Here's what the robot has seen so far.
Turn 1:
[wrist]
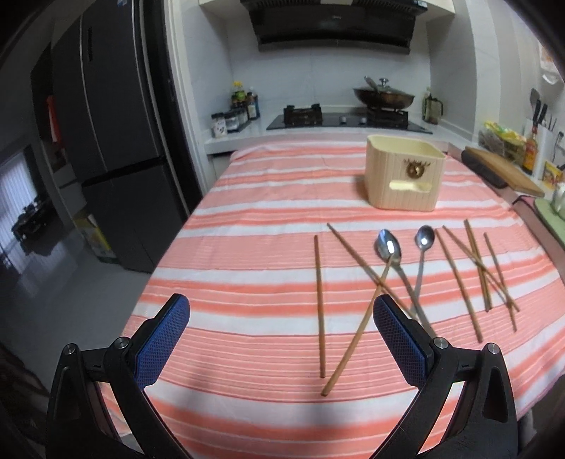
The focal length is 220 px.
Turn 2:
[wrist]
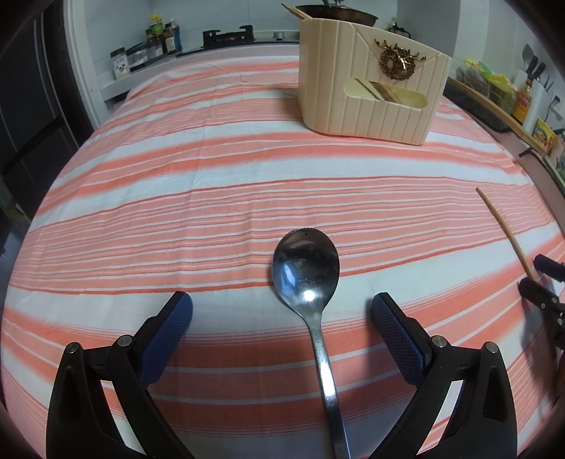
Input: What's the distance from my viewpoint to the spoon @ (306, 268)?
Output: Depth: 105 mm.
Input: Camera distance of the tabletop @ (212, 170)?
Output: The tabletop @ (212, 170) sits about 176 mm away.
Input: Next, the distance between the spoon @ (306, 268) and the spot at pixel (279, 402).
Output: I'd say 69 mm.
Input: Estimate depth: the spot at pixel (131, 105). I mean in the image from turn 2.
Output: Depth: 336 mm.
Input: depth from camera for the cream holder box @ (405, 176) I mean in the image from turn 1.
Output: 360 mm or so.
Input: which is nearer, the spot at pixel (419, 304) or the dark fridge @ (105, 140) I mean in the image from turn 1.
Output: Pretty sure it's the spot at pixel (419, 304).
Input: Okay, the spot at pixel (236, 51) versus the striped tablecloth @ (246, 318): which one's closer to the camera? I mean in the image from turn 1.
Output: The striped tablecloth @ (246, 318) is the nearer one.
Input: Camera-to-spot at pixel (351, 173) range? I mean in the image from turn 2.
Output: It's roughly 173 mm from the lens.
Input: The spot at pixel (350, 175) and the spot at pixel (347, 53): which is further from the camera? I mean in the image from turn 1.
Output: I think the spot at pixel (347, 53).
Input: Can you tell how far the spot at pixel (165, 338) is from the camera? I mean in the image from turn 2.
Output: The camera is 78 mm from the spot at pixel (165, 338).
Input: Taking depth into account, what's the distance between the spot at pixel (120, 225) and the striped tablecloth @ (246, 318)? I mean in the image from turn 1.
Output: I get 1285 mm.
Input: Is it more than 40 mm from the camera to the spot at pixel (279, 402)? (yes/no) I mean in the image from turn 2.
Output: Yes.
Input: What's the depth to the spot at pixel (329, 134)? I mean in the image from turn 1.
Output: 732 mm, roughly.
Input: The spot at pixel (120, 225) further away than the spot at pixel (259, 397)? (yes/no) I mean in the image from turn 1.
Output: Yes.
